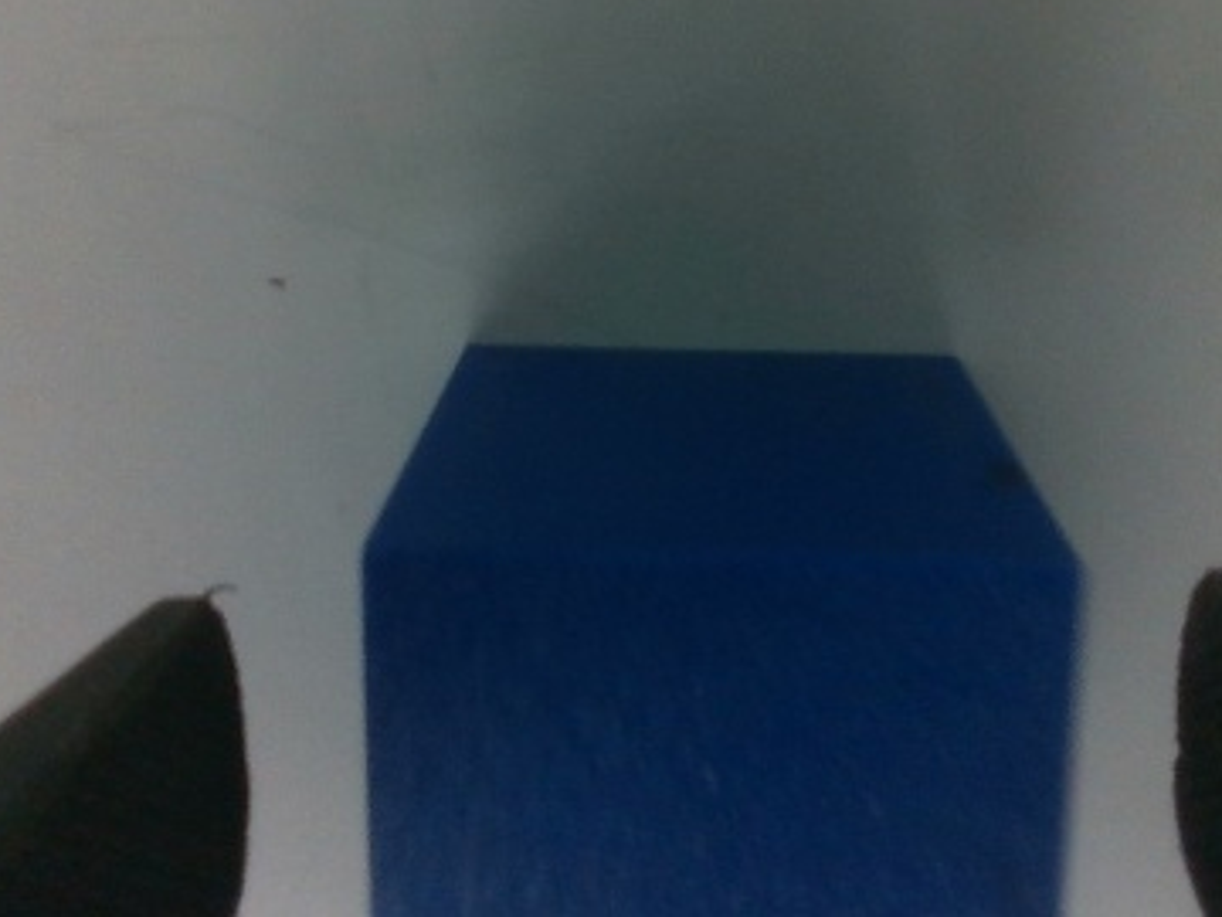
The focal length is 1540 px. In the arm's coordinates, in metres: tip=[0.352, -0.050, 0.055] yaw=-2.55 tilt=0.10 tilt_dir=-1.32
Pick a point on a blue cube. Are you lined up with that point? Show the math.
Blue cube: pixel (724, 619)
Spot straight below the gripper: (708, 707)
Gap right in the picture: about 0.001 m
Gap up in the picture: about 0.011 m
Picture right, in the arm's axes = (cos(yaw), sin(yaw)) = (cos(-2.55), sin(-2.55)) = (-0.830, -0.558)
Picture up, in the arm's axes = (-sin(yaw), cos(yaw)) = (0.558, -0.830)
Move = gap right * picture right + gap up * picture up = 0.001 * (-0.830, -0.558) + 0.011 * (0.558, -0.830) = (0.005, -0.010) m
Goal = tip + move = (0.352, -0.050) + (0.005, -0.010) = (0.357, -0.060) m
Length of the move = sqrt(0.005^2 + (-0.010)^2) = 0.011 m
Lined up (within 0.02 m)? 0.011 < 0.02, so yes
